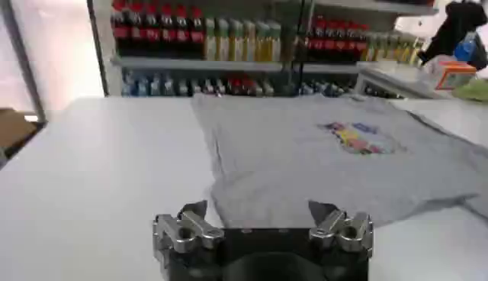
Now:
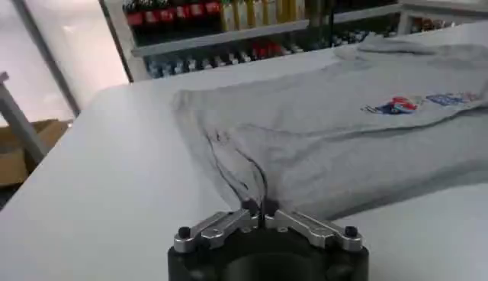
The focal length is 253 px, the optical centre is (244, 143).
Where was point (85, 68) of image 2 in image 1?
[57, 63]
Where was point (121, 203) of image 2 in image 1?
[85, 207]
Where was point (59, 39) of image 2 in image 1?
[35, 30]
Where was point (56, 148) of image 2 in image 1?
[27, 149]
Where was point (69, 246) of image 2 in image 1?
[34, 237]
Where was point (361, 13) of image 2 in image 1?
[326, 68]
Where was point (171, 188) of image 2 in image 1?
[130, 200]
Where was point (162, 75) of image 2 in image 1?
[137, 87]
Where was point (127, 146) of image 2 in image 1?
[97, 158]
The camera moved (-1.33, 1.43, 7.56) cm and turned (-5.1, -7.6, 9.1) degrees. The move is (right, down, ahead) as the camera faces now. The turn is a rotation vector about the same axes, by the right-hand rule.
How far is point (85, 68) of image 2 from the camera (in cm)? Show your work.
Same point in image 1: (57, 63)
Lens distortion: small
With the camera's turn undone = (57, 63) rotated by (5.1, 7.6, -9.1) degrees = (89, 72)
Disparity in x = 89 − 85 = 4 px, too small to triangulate
Depth ≈ 173.7 cm
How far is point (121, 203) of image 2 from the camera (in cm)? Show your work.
Same point in image 1: (85, 207)
Lens distortion: small
With the camera's turn undone = (85, 207) rotated by (5.1, 7.6, -9.1) degrees = (140, 200)
Disparity in x = 140 − 121 = 19 px
Pixels from centre = 140 − 244 = -104 px
Depth = (focal length × move right − pixels from centre × move ahead) ÷ disparity = (253 × (-1.33) − (-104) × 7.56) ÷ 19 = (-336.49 − (-786.24)) ÷ 19 = 449.75 ÷ 19 = 23.7 cm
